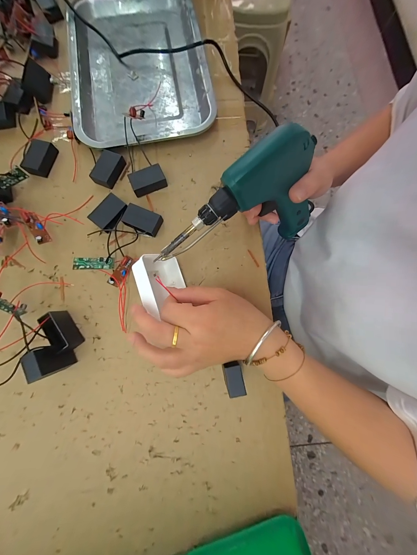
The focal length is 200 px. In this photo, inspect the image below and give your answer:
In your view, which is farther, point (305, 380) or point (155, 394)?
point (155, 394)

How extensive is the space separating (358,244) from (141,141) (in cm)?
30.5

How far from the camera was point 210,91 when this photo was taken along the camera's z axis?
0.950ft

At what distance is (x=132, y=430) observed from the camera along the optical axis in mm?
234

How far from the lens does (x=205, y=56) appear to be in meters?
0.299

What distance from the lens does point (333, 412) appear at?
0.204m

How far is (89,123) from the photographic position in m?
0.288

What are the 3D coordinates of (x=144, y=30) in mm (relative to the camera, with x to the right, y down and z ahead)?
(-114, -438, 330)

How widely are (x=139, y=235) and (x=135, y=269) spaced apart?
7.3 cm

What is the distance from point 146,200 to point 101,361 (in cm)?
22.4

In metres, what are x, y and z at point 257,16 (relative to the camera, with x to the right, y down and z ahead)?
(0.200, -1.070, 0.775)

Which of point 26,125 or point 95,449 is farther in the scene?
point 26,125

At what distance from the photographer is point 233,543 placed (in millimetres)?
204

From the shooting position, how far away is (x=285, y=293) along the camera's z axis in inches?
13.36

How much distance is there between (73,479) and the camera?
224 mm

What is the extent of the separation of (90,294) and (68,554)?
275 mm

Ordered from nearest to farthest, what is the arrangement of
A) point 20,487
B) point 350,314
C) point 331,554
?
point 350,314 < point 20,487 < point 331,554

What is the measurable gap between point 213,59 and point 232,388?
0.481m

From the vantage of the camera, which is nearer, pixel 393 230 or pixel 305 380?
pixel 393 230

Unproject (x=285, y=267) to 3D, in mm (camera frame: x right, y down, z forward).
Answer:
(135, -18, 351)

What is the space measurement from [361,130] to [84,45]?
0.478 metres

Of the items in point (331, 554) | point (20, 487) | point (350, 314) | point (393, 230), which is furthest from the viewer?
point (331, 554)

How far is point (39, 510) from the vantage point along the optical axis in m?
0.219
